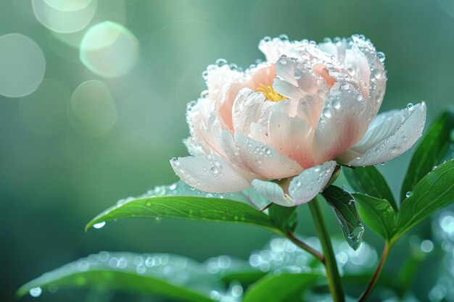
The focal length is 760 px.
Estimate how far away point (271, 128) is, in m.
0.331
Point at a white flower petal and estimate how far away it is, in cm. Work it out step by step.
Pixel: (211, 174)
Edge pixels: (170, 164), (249, 182)
Apparent size = √((249 − 170)² + (182 − 164)²) = 81 px
True size ≈ 3.6 cm
Distance = focal length × true size ÷ apparent size = 760 × 3.6 ÷ 81 = 33.8 cm
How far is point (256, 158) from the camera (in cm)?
32.7
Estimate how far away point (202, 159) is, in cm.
33.9
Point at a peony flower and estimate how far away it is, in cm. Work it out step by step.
Pixel: (294, 119)
Edge pixels: (170, 161), (423, 102)
Apparent size = √((423 − 170)² + (161 − 102)²) = 260 px
True size ≈ 11.4 cm
Distance = focal length × true size ÷ apparent size = 760 × 11.4 ÷ 260 = 33.3 cm
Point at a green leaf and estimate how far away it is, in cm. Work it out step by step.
Pixel: (184, 208)
Edge pixels: (93, 219), (268, 217)
Apparent size = √((268 − 93)² + (219 − 217)²) = 175 px
True size ≈ 8.2 cm
Distance = focal length × true size ÷ apparent size = 760 × 8.2 ÷ 175 = 35.6 cm
